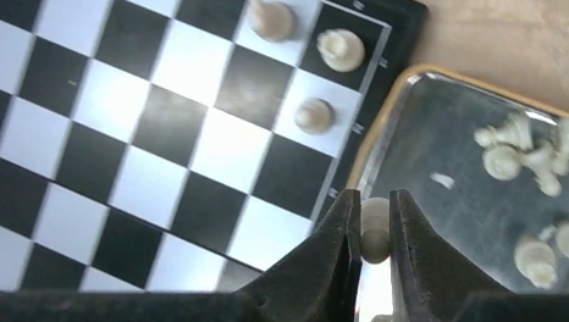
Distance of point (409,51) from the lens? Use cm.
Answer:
22.9 cm.
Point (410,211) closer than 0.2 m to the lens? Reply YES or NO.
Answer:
YES.
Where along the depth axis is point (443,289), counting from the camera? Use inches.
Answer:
3.0 in.
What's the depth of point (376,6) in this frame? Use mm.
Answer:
230 mm.
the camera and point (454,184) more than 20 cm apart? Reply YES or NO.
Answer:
YES.
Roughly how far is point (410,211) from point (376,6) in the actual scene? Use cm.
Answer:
13.7 cm.
